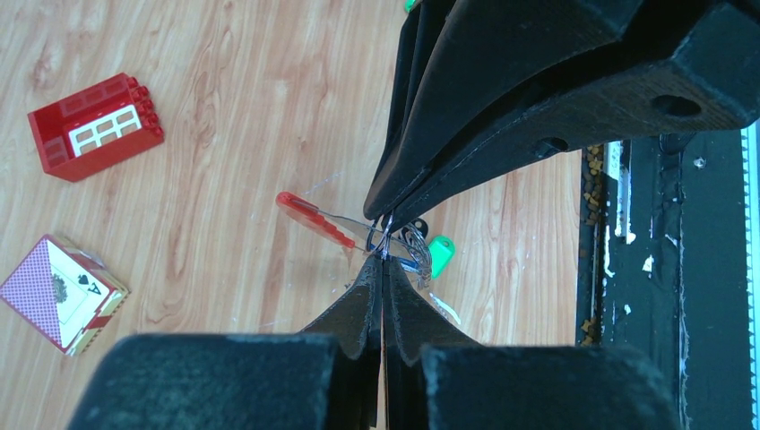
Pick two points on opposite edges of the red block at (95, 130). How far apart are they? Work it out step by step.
Physical span ≈ 7.4 cm
Opposite edges: (79, 92), (111, 165)
Apparent span = √((111 - 79)² + (165 - 92)²) = 80 px
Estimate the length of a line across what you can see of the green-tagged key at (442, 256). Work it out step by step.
Physical span ≈ 2.9 cm
Opposite edges: (440, 235), (444, 268)
Apparent span = √((444 - 440)² + (268 - 235)²) = 33 px
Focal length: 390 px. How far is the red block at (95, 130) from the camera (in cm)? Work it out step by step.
Distance from the camera = focal length · physical span / apparent span = 390 · 7.4 / 80 = 36.1 cm
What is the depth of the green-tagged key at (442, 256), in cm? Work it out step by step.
Distance from the camera = focal length · physical span / apparent span = 390 · 2.9 / 33 = 34.3 cm
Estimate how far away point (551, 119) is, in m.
0.09
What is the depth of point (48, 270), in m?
0.34
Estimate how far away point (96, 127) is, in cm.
38.5
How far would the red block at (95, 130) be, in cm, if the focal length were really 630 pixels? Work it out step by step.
Distance from the camera = focal length · physical span / apparent span = 630 · 7.4 / 80 = 58.3 cm
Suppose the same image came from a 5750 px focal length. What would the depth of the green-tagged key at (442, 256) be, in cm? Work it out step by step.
Distance from the camera = focal length · physical span / apparent span = 5750 · 2.9 / 33 = 505.3 cm
